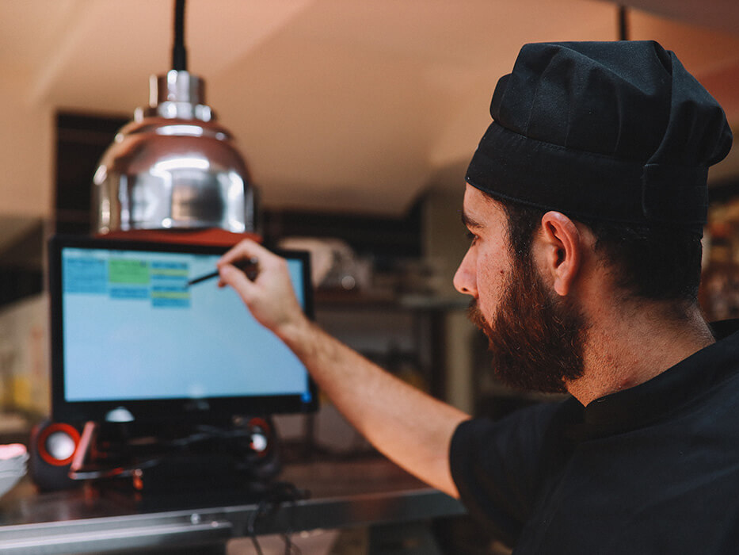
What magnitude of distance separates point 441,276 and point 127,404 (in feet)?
9.32

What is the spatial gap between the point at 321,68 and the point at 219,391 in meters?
2.48

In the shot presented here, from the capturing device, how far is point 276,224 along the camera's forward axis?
4.33 metres

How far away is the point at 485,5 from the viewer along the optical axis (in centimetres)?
271

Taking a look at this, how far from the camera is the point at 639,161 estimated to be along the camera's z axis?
77 centimetres

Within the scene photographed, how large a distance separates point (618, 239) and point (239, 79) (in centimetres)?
298

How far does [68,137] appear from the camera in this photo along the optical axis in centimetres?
352

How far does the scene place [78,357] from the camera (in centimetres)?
117

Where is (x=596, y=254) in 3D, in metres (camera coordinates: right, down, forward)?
(0.23, -0.02, 0.80)

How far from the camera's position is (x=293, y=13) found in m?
2.41

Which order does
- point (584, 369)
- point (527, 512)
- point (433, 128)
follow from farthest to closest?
1. point (433, 128)
2. point (527, 512)
3. point (584, 369)

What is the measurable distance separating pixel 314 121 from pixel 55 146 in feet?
3.87

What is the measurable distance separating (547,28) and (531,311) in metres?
2.34

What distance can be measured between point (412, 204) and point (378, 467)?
341cm

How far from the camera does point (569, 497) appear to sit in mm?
850

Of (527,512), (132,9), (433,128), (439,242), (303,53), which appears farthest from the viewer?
(439,242)

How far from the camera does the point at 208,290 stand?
4.24ft

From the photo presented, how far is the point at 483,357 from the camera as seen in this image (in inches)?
181

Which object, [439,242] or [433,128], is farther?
[439,242]

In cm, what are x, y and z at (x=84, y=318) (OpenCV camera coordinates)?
(-42, 6, 119)

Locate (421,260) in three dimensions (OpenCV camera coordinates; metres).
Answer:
(0.32, -0.10, 4.83)

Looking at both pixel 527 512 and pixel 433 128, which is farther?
pixel 433 128

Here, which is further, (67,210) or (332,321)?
(332,321)
